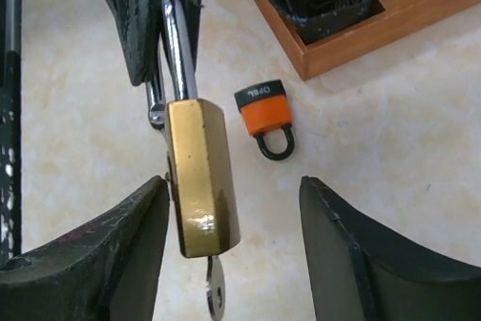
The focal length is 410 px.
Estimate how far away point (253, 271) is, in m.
0.338
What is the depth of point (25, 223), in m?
0.380
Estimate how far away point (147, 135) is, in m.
0.401
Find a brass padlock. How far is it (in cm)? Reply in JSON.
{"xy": [190, 118], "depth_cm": 10.4}
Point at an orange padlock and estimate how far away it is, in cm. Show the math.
Location: (261, 99)
Edge pixels: (257, 84), (278, 160)
Apparent span = sqrt((278 - 257)^2 + (160 - 84)^2) = 79 px
True span ≈ 7.2 cm
Distance from the camera = focal length * true span / apparent span = 410 * 7.2 / 79 = 37.4 cm
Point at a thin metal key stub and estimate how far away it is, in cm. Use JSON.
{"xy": [216, 278], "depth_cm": 11.7}
